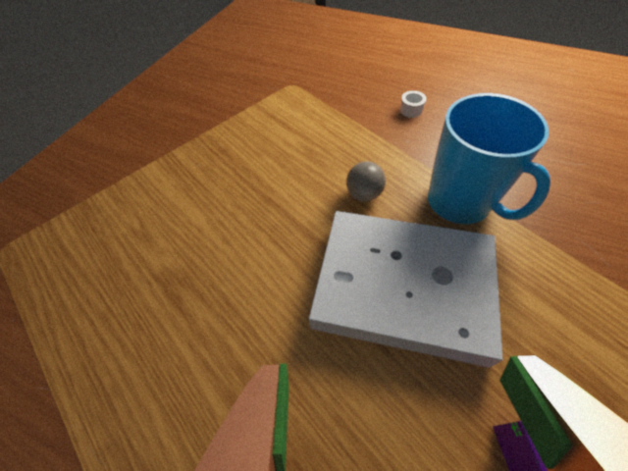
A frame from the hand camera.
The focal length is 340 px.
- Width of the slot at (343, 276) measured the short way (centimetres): 1.0
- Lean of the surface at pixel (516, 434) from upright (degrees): 0
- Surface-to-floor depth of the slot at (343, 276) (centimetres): 0.4
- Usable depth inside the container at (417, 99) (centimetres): 1.6
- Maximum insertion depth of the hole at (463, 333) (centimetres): 0.5
